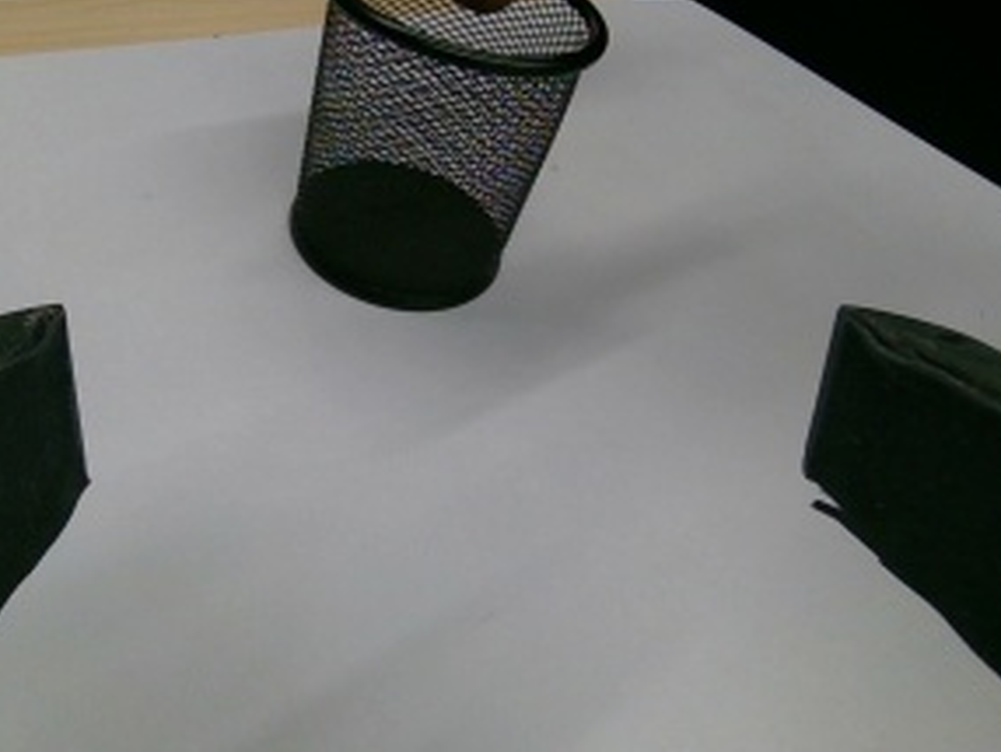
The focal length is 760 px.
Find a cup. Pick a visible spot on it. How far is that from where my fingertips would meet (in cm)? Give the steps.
Where the fingertips would meet: at (464, 375), depth: about 11.2 cm
Cup: at (442, 85), depth: about 21.0 cm
Forward = object depth - fingertip depth = 21.0 - 11.2 = 9.8 cm
Right of the fingertips: about 0.3 cm
Down from the fingertips: about -7.5 cm
Distance = sqrt(forward^2 + right^2 + down^2) = sqrt(9.8^2 + 0.3^2 + (-7.5)^2) = 12.3 cm
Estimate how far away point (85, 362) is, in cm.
22.1
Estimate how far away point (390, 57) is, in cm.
21.0
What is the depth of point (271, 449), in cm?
21.5
